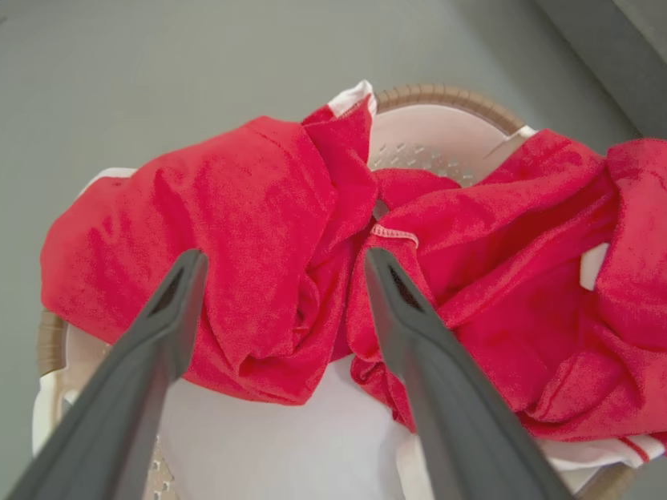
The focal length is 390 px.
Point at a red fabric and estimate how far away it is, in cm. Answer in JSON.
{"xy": [603, 358], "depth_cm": 17.0}
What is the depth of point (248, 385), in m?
0.204
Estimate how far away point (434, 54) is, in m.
0.434
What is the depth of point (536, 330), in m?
0.201
